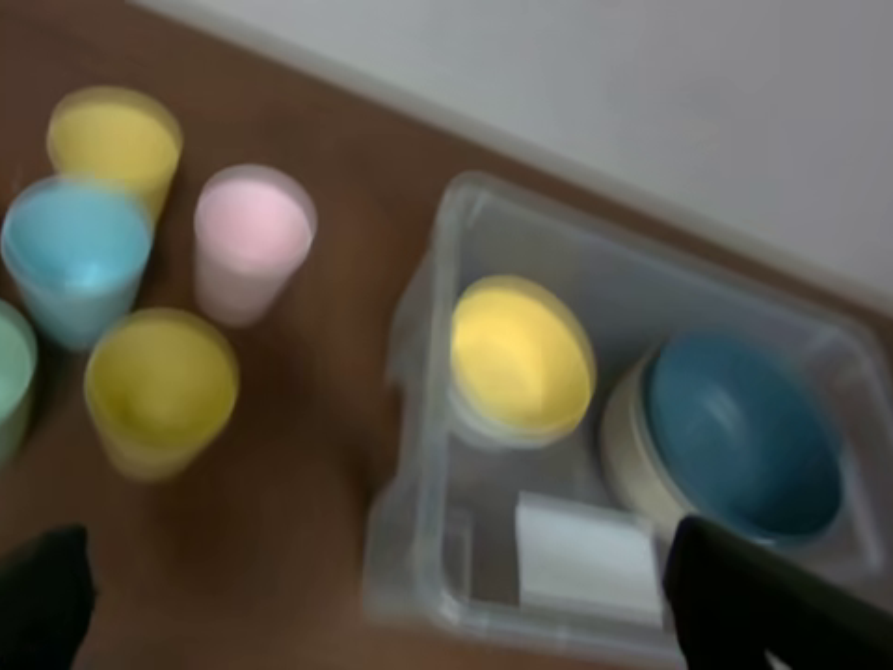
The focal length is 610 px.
If objects in the photo were listed from top to bottom, which of the pink cup at (x=257, y=214) or the yellow cup at (x=162, y=371) would come later?
the yellow cup
The yellow cup at (x=162, y=371) would vanish from the frame earliest under a pan in which direction, right or left?
right
Suppose the left side of the image were blacked out. Would the pink cup at (x=257, y=214) be hidden?
yes
